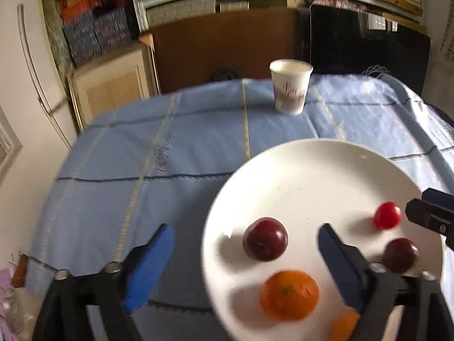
How wide must the gripper open to fit around the dark maroon round plum at pixel <265, 240>? Report lengths in inches. Reply in plain English.
Measured across, the dark maroon round plum at pixel <265, 240> comes to 1.5 in.
Estimate how far from the lens the plate is. Report lengths in inches. Reply in plain English.
Relative to the camera, the plate sits at a depth of 9.2 in.
Which is nearer to the camera, would you say: the dark maroon round plum at pixel <265, 240> or the paper cup? Reply in plain English.
Of the dark maroon round plum at pixel <265, 240> and the paper cup, the camera is closer to the dark maroon round plum.
